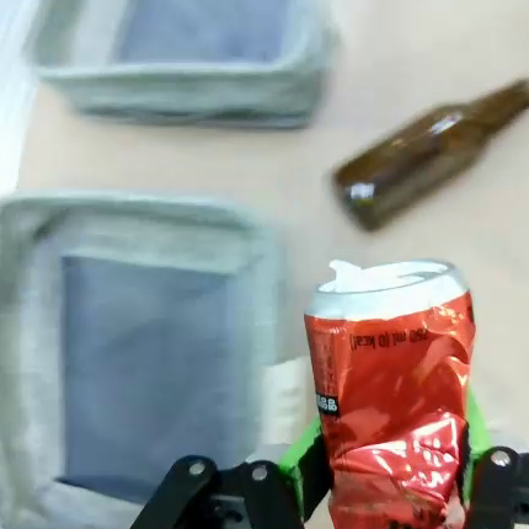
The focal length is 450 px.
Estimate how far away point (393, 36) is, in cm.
34.0
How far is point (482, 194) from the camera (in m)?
0.339
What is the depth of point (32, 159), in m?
0.349
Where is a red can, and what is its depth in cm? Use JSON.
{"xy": [389, 327], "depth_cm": 10.7}
